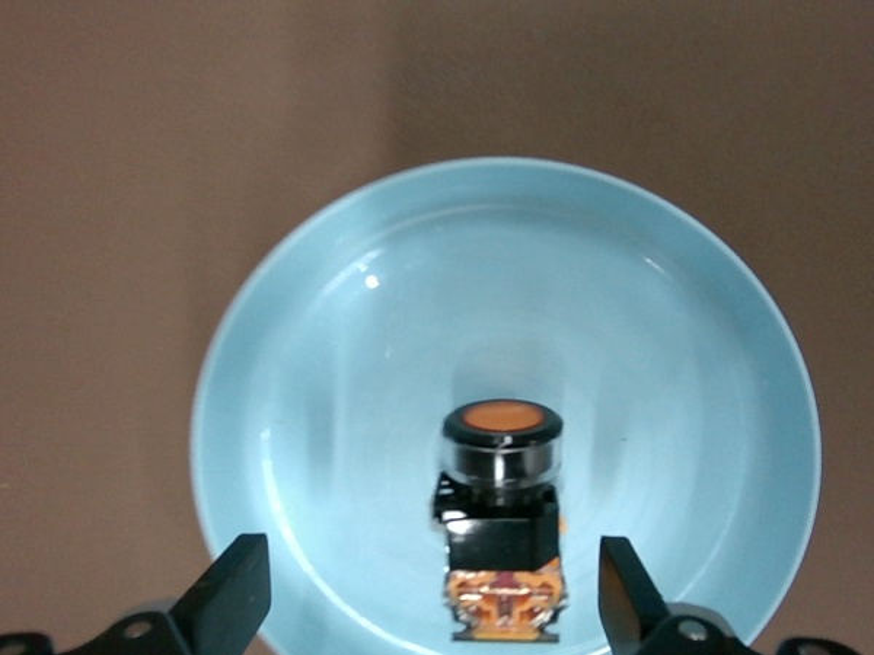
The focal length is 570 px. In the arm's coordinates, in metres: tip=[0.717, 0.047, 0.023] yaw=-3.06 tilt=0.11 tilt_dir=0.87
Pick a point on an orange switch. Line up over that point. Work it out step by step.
Orange switch: pixel (501, 508)
Spot straight below the gripper: (443, 535)
Error right in the picture ≈ 0.019 m
Error up in the picture ≈ 0.020 m
Picture right, in the arm's axes = (cos(yaw), sin(yaw)) = (cos(-3.06), sin(-3.06)) = (-0.997, -0.082)
Picture up, in the arm's axes = (-sin(yaw), cos(yaw)) = (0.082, -0.997)
Move = error right × picture right + error up × picture up = 0.019 × (-0.997, -0.082) + 0.020 × (0.082, -0.997) = (-0.017, -0.021) m
Target = tip + move = (0.717, 0.047) + (-0.017, -0.021) = (0.700, 0.026) m
Distance to move = √((-0.017)² + (-0.021)²) = 0.027 m
Already lined up (within 0.02 m)? 0.027 ≥ 0.02, so no
